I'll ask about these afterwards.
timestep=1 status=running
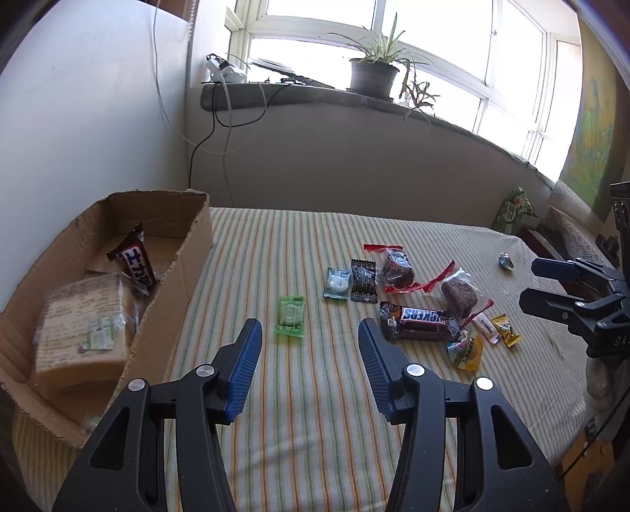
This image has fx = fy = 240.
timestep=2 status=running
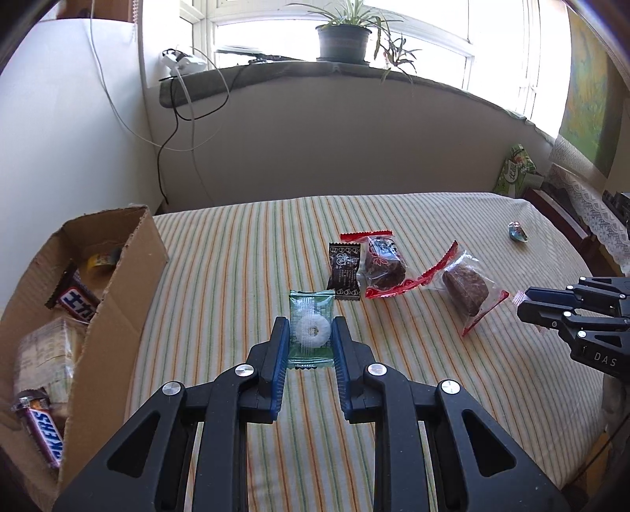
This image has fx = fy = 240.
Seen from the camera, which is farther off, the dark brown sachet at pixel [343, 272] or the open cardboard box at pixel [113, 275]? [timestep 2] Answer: Comparing the open cardboard box at pixel [113, 275] and the dark brown sachet at pixel [343, 272], the more distant object is the dark brown sachet.
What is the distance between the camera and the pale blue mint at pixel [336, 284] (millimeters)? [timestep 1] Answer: Looking through the camera, the pale blue mint at pixel [336, 284] is about 242 mm away.
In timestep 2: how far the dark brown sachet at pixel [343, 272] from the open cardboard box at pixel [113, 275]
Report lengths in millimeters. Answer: From the dark brown sachet at pixel [343, 272] to the open cardboard box at pixel [113, 275] it is 179 mm.
